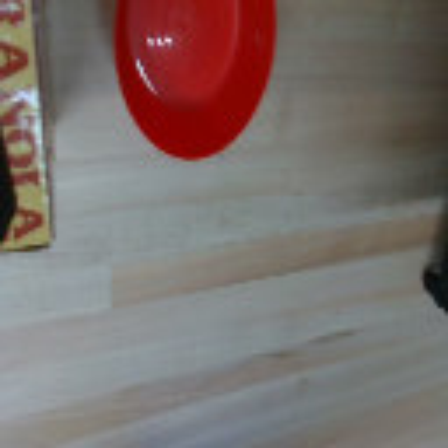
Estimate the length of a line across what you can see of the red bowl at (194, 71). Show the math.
Physical span ≈ 11.3 cm
Edge pixels: (120, 80), (267, 80)
Span in pixels = 267 - 120 = 147 px
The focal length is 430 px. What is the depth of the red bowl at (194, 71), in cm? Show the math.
Distance from the camera = focal length · physical span / span in pixels = 430 · 11.3 / 147 = 33.1 cm
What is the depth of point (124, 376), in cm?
41.7
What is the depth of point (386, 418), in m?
0.600
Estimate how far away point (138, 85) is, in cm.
32.5
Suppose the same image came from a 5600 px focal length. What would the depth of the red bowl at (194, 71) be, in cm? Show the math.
Distance from the camera = focal length · physical span / span in pixels = 5600 · 11.3 / 147 = 430.5 cm
